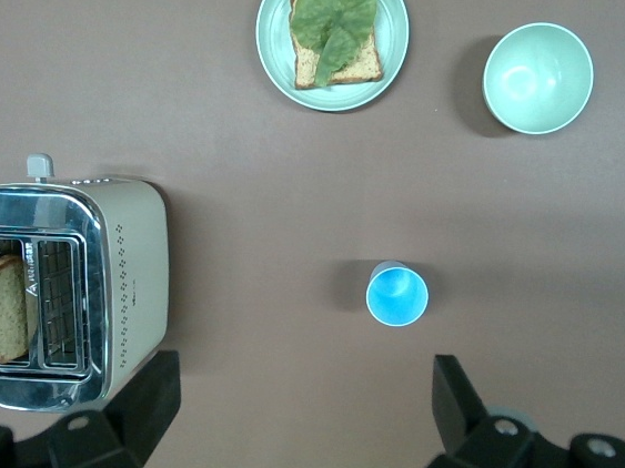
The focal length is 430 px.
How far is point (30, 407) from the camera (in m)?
0.48
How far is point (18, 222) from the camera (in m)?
0.45
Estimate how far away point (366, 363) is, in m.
0.64
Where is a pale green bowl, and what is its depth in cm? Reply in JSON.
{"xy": [538, 74], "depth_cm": 57.0}
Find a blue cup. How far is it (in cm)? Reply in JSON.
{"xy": [395, 296], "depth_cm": 61.2}
